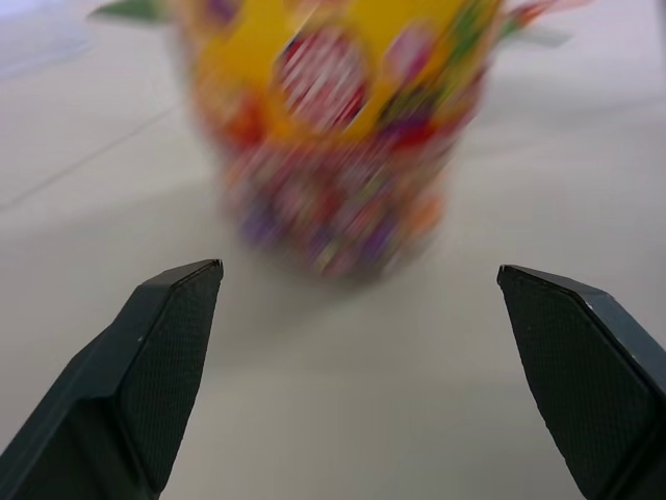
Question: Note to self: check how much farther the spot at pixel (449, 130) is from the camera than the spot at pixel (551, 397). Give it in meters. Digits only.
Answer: 0.069

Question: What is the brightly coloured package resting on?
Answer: The package appears to be resting on a pale, whitish surface.

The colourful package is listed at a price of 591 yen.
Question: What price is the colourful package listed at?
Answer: 591 yen

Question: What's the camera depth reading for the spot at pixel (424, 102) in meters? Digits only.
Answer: 0.135

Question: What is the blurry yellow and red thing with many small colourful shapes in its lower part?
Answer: It looks like a package of wrapped sweets, though it is too blurry to be certain.

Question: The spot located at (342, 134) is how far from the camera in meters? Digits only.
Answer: 0.141

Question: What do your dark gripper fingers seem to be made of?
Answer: They seem to be made of black plastic or rubber with a textured inner face.

